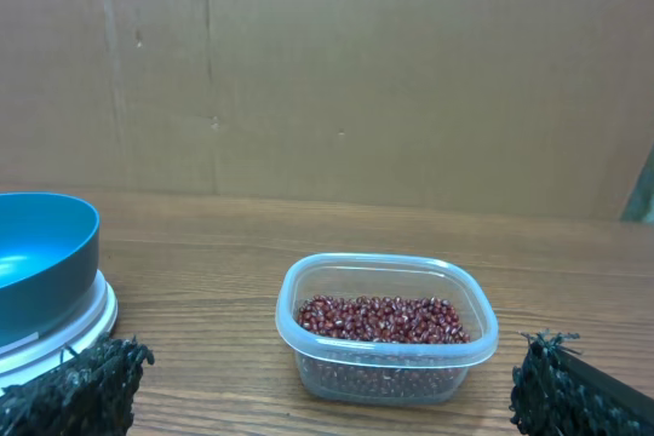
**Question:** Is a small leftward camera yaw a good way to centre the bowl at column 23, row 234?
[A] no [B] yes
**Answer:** B

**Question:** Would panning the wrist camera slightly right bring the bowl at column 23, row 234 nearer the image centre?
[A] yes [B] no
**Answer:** B

